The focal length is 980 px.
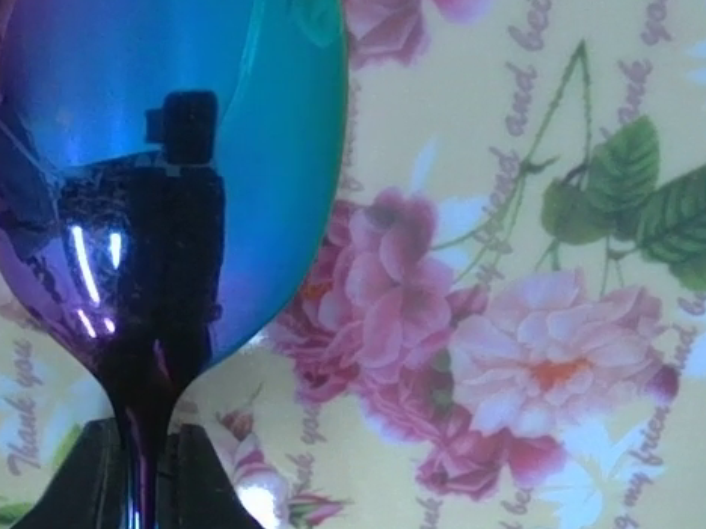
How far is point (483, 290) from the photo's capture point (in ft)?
0.492

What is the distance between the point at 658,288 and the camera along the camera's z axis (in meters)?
0.156

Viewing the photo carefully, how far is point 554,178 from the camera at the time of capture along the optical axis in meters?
0.144

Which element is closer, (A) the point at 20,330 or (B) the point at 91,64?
(B) the point at 91,64

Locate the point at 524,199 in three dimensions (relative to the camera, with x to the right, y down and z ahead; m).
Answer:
(0.023, -0.009, 0.144)

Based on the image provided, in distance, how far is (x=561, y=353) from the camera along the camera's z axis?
0.519 feet

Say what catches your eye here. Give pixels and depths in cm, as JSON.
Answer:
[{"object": "iridescent blue-purple spoon", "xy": [163, 85], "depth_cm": 10.7}]

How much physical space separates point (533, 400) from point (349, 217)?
45 mm

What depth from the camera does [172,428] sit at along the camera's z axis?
14.3 cm

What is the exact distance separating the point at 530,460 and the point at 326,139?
0.075m

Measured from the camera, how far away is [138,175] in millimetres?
108

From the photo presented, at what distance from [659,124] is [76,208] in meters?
0.080

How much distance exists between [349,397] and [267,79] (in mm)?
61

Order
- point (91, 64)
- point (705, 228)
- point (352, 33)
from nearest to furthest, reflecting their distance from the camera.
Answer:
point (91, 64) → point (352, 33) → point (705, 228)

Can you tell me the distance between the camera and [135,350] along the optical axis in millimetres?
115

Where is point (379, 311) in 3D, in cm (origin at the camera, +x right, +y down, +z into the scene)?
(0.3, 0.7, 14.8)

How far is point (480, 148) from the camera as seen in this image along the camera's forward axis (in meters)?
0.139

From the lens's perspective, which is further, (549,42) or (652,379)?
(652,379)
